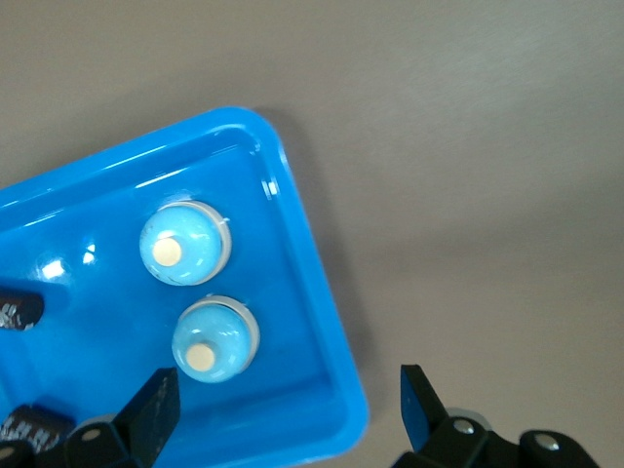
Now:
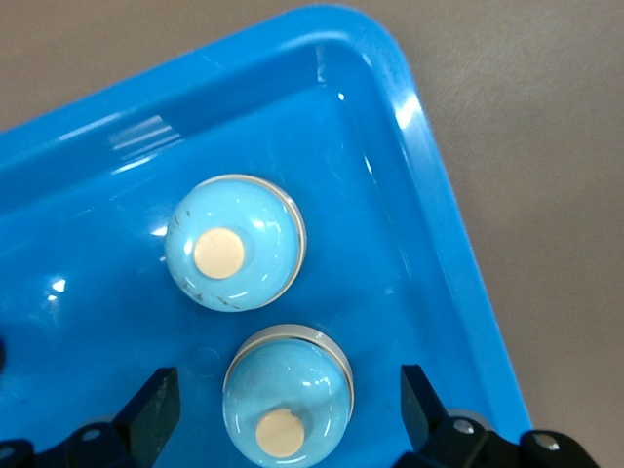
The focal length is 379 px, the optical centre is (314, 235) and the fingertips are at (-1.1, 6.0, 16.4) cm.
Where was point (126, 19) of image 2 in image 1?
[127, 101]
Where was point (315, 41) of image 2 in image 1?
[227, 128]
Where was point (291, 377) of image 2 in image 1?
[210, 326]
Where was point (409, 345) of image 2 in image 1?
[291, 311]
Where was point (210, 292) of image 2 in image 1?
[163, 273]
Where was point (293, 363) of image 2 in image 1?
[213, 318]
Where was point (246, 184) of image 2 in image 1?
[188, 210]
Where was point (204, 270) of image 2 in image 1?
[158, 261]
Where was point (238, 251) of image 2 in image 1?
[177, 251]
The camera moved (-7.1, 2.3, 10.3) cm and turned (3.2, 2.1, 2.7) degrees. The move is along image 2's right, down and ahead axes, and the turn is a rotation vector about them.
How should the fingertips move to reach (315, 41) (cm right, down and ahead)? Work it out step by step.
Same point in image 1: (227, 128)
Lens distortion: small
Corrected for the turn = (227, 128) rotated by (-3.2, -2.1, -2.7) degrees = (209, 154)
Disparity in y = 154 − 41 = 113 px
Pixels from centre = 154 − 235 = -81 px
Depth = (focal length × move down − pixels from centre × move ahead) / disparity = (379 × 2.3 − (-81) × 10.3) / 113 = (871.7 − (-834.3)) / 113 = 1706 / 113 = 15.1 cm
Right of the camera = (x − centre x) × depth / focal length = (315 − 314) × 15.1 / 379 = 0.0 cm
Down from the camera = (y − centre y) × depth / focal length = (41 − 235) × 15.1 / 379 = -7.7 cm
Offset = (right, down, depth) − fingertips = (0.0, -7.7, 15.1) − (-1.1, 6.0, 16.4) = (1.1, -13.7, -1.3) cm
Is that point where the fingertips would close? no
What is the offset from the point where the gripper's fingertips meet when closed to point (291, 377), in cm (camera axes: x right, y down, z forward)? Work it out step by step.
Same point in image 1: (210, 326)
Lens distortion: small
Corrected for the turn = (210, 326) rotated by (-3.2, -2.1, -2.7) degrees = (198, 355)
Disparity in x = 198 − 291 = -93 px
Pixels from centre = 198 − 314 = -116 px
Depth = (focal length × move right − pixels from centre × move ahead) / disparity = (379 × (-7.1) − (-116) × 10.3) / (-93) = (-2690.9 − (-1194.8)) / (-93) = -1496.1 / (-93) = 16.1 cm
Right of the camera = (x − centre x) × depth / focal length = (291 − 314) × 16.1 / 379 = -1.0 cm
Down from the camera = (y − centre y) × depth / focal length = (377 − 235) × 16.1 / 379 = 6.0 cm
Offset = (right, down, depth) − fingertips = (-1.0, 6.0, 16.1) − (-1.1, 6.0, 16.4) = (0.1, 0.0, -0.3) cm
Is that point where the fingertips would close? yes
